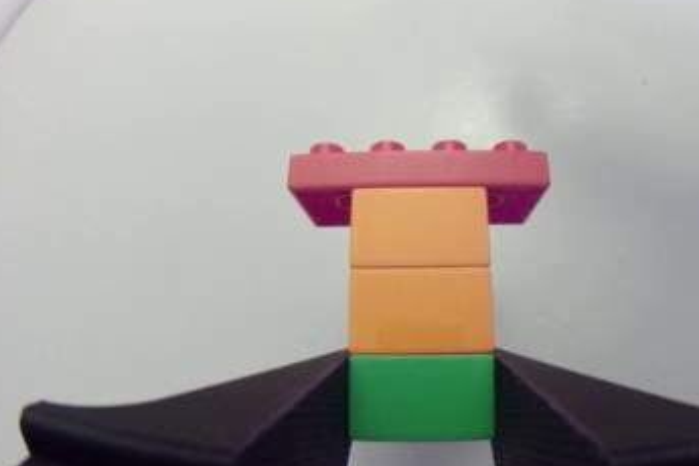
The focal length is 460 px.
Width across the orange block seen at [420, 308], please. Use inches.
0.7in
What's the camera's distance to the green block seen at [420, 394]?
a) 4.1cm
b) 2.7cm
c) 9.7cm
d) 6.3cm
c
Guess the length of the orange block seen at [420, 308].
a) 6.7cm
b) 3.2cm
b
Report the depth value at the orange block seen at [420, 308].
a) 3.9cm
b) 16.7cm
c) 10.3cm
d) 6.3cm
c
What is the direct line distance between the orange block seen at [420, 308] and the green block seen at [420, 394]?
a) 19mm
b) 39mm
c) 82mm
a
